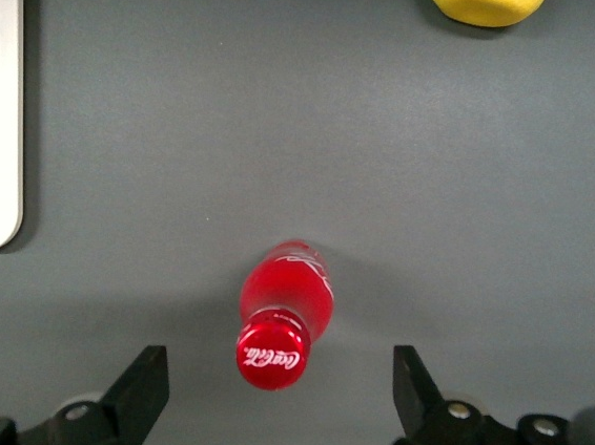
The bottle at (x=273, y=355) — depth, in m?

Looks like 0.148m.

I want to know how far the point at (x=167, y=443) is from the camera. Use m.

Close to 0.347m.

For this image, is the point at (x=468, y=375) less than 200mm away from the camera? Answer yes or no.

No.

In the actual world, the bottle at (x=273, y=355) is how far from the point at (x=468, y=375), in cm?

About 25.4cm apart.

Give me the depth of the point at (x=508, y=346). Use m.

The camera is 0.334m from the point at (x=508, y=346).

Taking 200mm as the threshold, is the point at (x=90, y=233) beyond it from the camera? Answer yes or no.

Yes.

